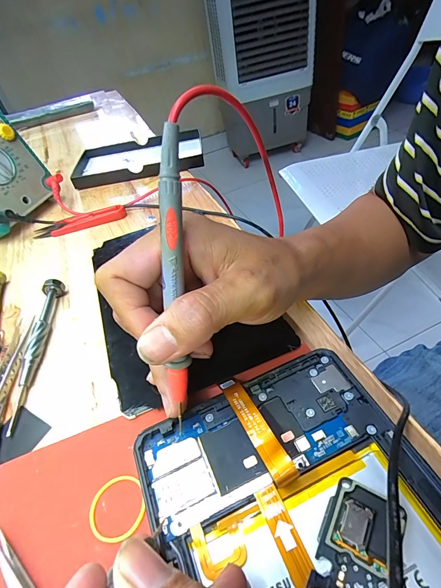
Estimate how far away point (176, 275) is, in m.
0.15
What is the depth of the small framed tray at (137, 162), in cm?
46.0
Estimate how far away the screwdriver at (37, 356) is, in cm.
24.0
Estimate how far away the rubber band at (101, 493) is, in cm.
15.7
